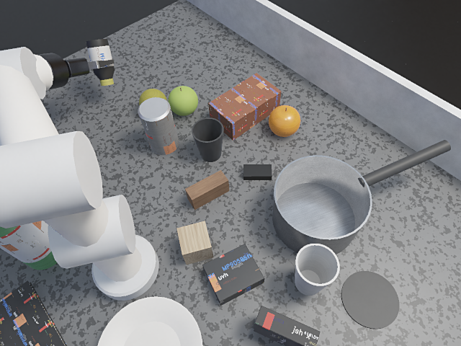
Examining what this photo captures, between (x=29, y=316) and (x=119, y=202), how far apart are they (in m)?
0.30

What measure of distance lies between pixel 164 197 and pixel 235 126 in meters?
0.22

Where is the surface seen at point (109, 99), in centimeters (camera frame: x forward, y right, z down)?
(90.3, -31.0, -19.0)

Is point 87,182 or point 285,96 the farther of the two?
point 285,96

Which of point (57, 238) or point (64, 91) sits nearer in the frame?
point (57, 238)

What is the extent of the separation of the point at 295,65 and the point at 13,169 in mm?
746

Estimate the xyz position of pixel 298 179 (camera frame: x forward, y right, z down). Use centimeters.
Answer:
(72.3, 14.0, 1.4)

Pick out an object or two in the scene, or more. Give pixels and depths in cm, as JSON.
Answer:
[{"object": "block", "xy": [207, 189], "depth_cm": 69.5}, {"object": "box", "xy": [284, 329], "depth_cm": 52.6}]

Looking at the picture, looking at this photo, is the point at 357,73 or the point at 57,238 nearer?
the point at 57,238

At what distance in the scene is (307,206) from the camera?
27.94 inches

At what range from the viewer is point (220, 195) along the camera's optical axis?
2.405 ft

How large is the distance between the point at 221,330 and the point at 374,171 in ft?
1.27

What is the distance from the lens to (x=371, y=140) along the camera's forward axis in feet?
2.62

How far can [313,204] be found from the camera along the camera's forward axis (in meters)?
0.71

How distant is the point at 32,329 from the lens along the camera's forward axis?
1.947 feet

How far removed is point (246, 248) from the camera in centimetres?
64.0

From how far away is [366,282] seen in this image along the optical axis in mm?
624

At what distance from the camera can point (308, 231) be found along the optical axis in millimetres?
680
